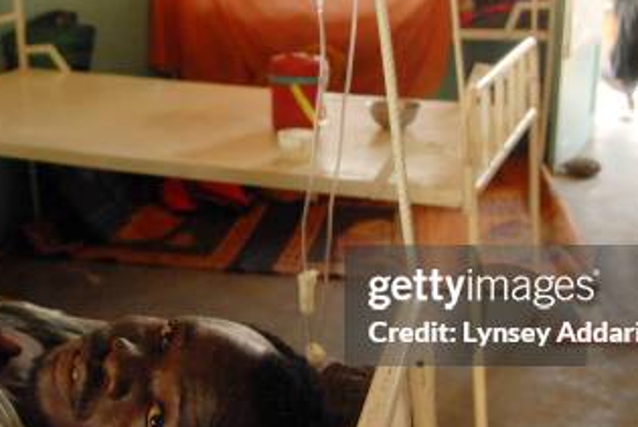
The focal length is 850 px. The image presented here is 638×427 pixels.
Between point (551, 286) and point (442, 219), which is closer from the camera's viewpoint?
point (551, 286)

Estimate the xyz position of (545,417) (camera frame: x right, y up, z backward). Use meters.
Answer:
(0.58, -0.52, -2.28)

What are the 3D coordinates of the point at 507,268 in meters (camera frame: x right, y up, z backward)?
(0.52, -0.15, -2.46)

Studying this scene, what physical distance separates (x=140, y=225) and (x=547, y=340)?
164 centimetres

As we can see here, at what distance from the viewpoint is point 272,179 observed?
2.04m

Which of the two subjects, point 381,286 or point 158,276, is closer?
point 381,286

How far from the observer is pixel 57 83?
2.93 meters

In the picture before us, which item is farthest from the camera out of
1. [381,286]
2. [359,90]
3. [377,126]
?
[359,90]

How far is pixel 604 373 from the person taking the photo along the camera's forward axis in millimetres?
2486

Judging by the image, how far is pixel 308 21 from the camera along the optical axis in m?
3.70

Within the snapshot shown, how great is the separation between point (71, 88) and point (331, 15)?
131 cm

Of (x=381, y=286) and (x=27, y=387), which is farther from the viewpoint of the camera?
(x=381, y=286)

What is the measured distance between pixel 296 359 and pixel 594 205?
2.76 metres

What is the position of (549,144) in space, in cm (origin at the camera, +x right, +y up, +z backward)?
(105, 32, -400)

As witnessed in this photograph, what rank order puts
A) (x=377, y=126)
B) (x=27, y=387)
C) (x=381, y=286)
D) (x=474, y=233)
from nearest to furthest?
(x=27, y=387) → (x=381, y=286) → (x=474, y=233) → (x=377, y=126)

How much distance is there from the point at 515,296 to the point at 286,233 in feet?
3.76

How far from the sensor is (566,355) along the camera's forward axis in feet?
8.30

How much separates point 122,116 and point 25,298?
748mm

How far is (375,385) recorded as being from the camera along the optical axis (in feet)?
3.01

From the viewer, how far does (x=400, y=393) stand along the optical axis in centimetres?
95

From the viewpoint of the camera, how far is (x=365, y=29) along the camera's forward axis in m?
3.72

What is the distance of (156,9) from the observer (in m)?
3.87

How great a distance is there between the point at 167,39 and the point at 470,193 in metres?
2.46
